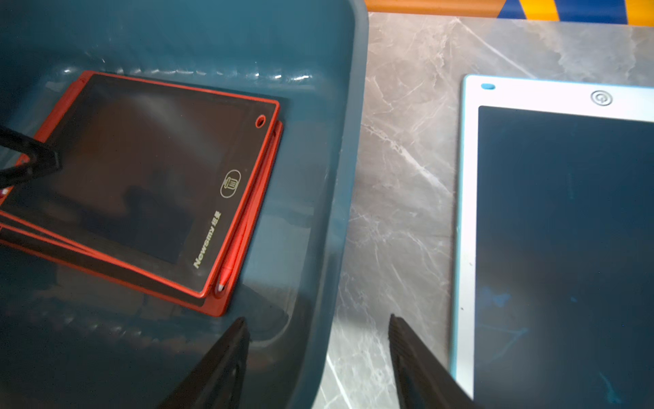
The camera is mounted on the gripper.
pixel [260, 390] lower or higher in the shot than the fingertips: Lower.
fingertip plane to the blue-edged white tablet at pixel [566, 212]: 7 cm.
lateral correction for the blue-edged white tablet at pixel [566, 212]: Right.
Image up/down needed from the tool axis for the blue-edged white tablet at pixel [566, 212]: Up.
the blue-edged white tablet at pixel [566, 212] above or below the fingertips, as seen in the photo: Above.
